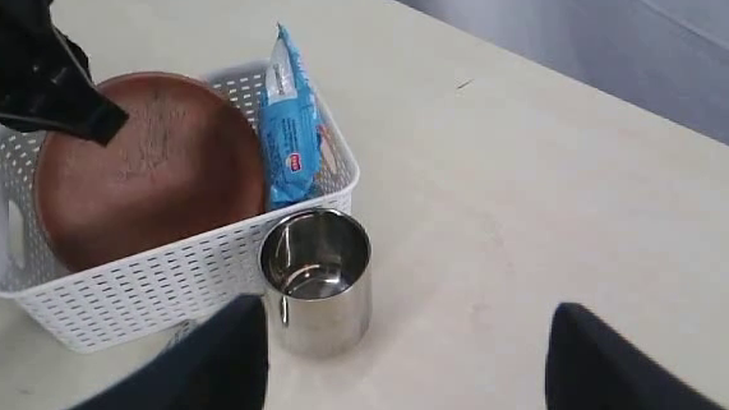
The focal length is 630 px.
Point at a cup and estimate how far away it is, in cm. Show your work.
Pixel: (314, 254)
Edge pixels: (315, 210), (315, 355)
Size in the image = 355 - 210 = 145 px
True size ≈ 9.6 cm
Distance = focal length * true size / size in the image = 630 * 9.6 / 145 = 41.7 cm
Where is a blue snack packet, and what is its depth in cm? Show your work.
Pixel: (289, 115)
Edge pixels: (258, 116), (319, 116)
Size in the image = 319 - 258 = 61 px
True size ≈ 4.4 cm
Distance = focal length * true size / size in the image = 630 * 4.4 / 61 = 45.4 cm
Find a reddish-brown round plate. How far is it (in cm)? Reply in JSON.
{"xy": [179, 175], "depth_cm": 45.4}
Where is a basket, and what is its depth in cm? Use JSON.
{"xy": [133, 296], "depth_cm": 39.3}
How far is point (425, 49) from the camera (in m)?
0.639
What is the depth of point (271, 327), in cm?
43.1
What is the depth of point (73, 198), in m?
0.427
